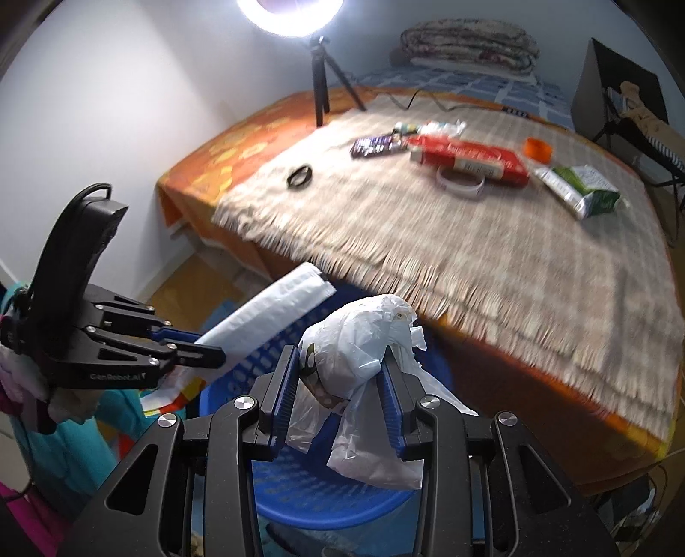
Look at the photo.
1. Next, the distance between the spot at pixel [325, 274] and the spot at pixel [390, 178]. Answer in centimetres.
14.8 cm
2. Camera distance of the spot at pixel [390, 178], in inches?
11.6 in
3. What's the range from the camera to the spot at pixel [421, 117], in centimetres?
41.4 cm
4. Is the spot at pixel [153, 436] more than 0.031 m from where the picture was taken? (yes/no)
yes
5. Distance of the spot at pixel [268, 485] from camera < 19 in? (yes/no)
yes
